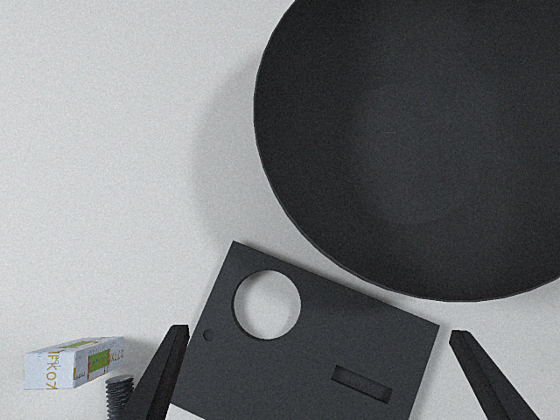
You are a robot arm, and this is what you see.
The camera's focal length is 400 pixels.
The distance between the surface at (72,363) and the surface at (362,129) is 26 cm.
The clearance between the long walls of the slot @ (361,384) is 1 cm.
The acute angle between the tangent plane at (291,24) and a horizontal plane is 84°.
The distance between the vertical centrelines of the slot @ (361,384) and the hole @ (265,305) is 9 cm.
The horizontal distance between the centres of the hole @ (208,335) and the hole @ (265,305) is 5 cm.
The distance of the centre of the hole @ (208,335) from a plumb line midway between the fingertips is 8 cm.
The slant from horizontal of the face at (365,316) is 0°.
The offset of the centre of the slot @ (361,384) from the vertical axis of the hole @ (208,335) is 12 cm.
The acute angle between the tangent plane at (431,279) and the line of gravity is 30°.
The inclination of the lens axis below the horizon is 80°.
